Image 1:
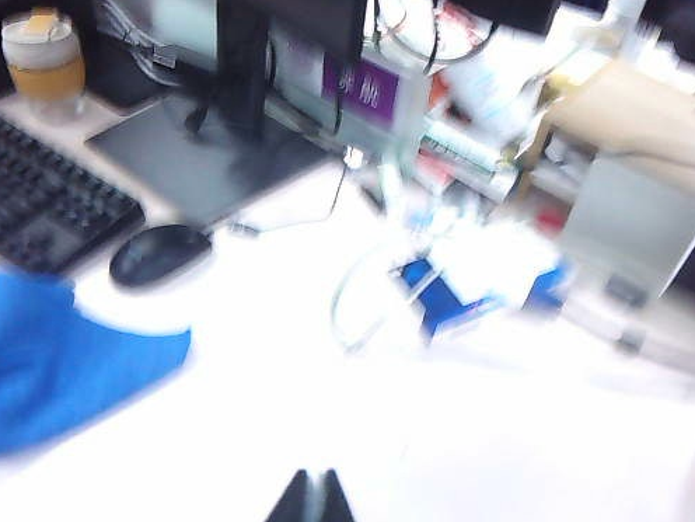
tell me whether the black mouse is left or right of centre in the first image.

left

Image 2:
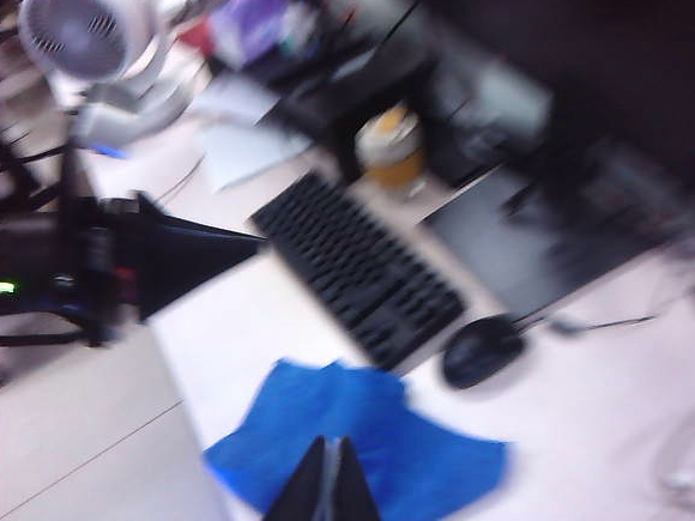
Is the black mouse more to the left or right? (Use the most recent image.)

right

